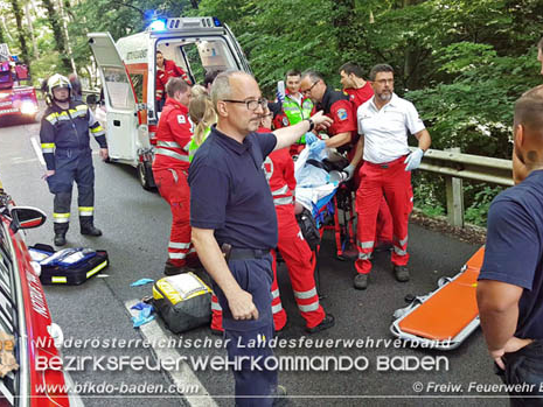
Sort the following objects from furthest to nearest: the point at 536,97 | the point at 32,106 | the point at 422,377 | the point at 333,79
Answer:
the point at 32,106, the point at 333,79, the point at 422,377, the point at 536,97

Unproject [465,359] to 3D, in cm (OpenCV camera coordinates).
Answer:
(131, 105, 328)

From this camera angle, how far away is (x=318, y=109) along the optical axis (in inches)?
234

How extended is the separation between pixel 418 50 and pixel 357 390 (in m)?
7.33

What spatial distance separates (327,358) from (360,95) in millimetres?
2978

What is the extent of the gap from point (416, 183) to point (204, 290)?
533cm

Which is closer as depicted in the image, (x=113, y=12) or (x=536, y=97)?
(x=536, y=97)

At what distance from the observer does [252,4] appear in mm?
8562

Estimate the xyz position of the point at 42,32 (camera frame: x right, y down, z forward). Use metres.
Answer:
(-22.50, -16.89, 48.66)

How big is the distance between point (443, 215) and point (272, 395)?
14.0 ft

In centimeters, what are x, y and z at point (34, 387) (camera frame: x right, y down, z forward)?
(-76, 59, 159)

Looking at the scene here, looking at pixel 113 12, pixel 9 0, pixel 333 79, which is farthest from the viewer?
pixel 9 0

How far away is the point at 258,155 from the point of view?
2677 millimetres

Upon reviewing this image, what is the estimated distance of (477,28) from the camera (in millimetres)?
7192

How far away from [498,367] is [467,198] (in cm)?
701

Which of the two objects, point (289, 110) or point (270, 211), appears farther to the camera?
point (289, 110)

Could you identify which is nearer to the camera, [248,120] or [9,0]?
[248,120]

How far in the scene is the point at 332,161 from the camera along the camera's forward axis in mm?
5161

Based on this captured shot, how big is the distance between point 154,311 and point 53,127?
113 inches

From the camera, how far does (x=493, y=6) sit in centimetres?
639

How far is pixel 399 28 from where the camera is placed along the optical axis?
24.9 ft

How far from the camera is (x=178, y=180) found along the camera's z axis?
5.06m

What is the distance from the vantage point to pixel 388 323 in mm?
3834
